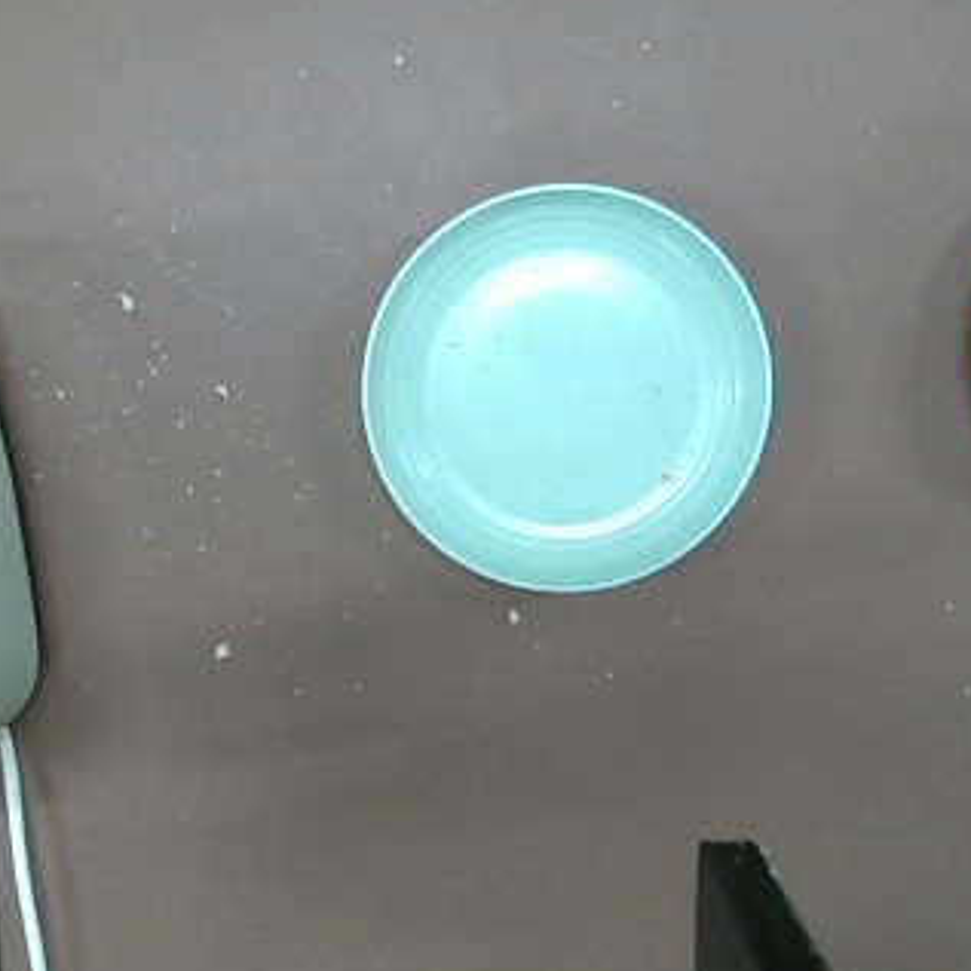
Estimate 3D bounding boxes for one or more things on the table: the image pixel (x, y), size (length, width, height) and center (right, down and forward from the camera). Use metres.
1. blue plate: [568, 387]; [0.195, 0.193, 0.019]; [0.039, -0.047, 0.593] m

